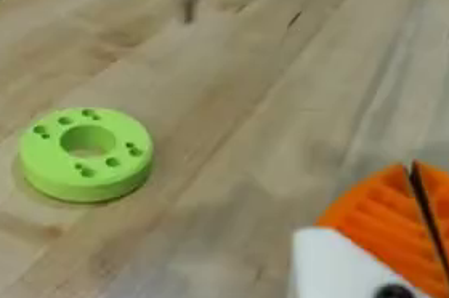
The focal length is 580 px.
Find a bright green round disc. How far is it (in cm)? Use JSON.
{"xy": [87, 144], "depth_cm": 42.2}
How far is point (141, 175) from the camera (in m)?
0.401
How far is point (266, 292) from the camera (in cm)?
35.4
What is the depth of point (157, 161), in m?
0.433
